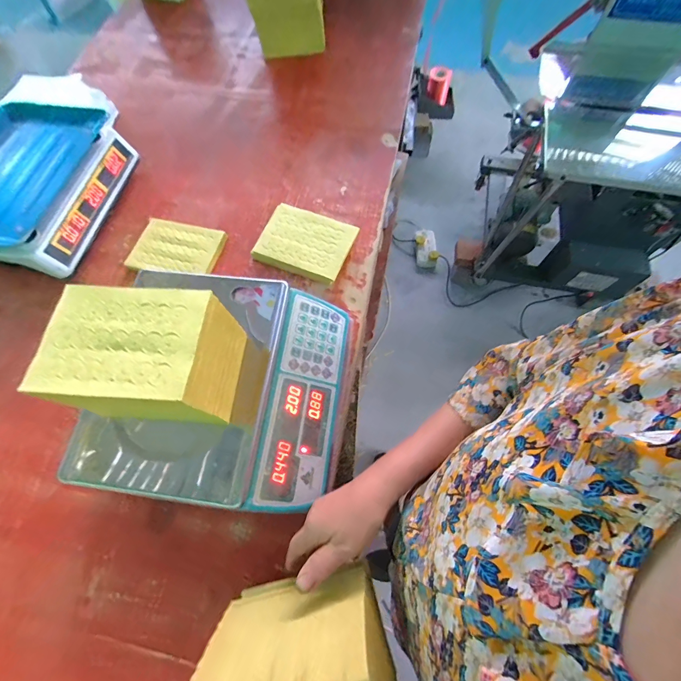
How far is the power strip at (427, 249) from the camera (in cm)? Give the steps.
Endpoints: (426, 229), (427, 270)
Physical size ≈ 20.2 cm
Size in pixels = √((427 - 426)² + (270 - 229)²) = 41 px
Focal length ≈ 330 px
Depth = focal length · physical size / size in pixels = 330 · 20.2 / 41 = 162.6 cm
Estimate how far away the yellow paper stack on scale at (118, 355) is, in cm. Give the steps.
Endpoints: (38, 346), (243, 359)
Physical size ≈ 23.7 cm
Size in pixels = √((243 - 38)² + (359 - 346)²) = 205 px
Depth = focal length · physical size / size in pixels = 330 · 23.7 / 205 = 38.2 cm
